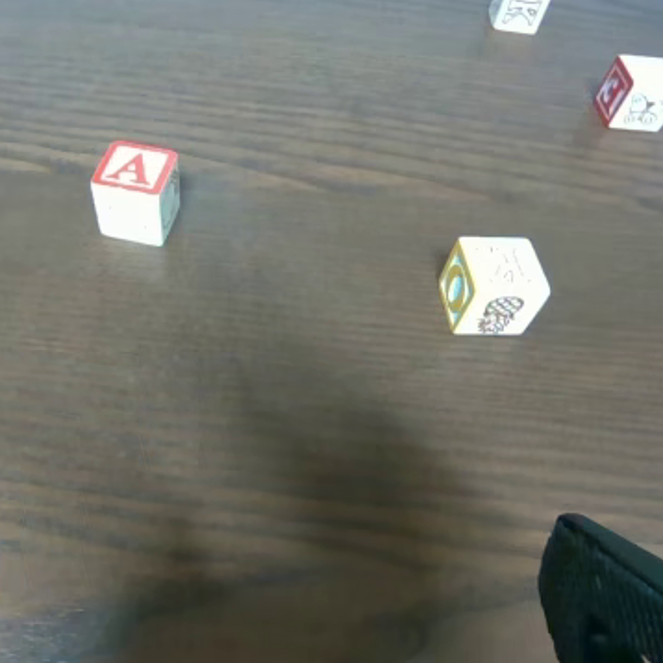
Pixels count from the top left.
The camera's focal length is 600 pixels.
To keep clear of the pale block at 493,286, which way should the gripper head, left or right, from the camera's view?
left
If the robot grabbed the pale block at 493,286 when it meant to grab the butterfly block at 641,89, did it err to the left or right?
left
